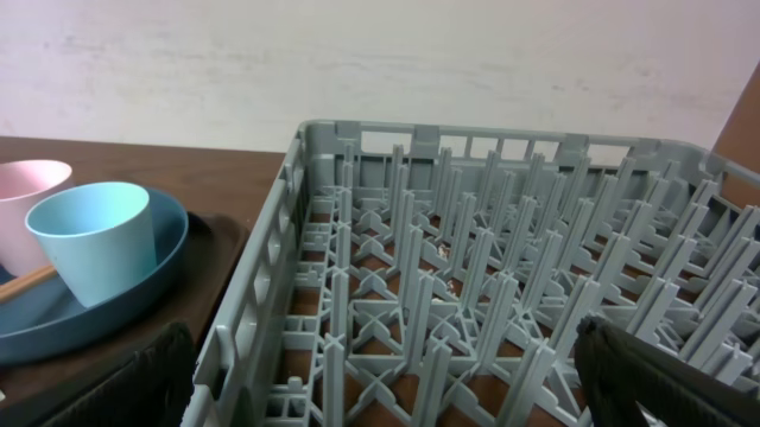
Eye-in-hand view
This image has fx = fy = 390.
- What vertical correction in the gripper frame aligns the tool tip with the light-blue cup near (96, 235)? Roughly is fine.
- You'd move 5 cm down.
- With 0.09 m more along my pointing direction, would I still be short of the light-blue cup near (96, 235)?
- yes
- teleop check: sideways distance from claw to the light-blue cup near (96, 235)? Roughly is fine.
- Estimate: 19 cm left.
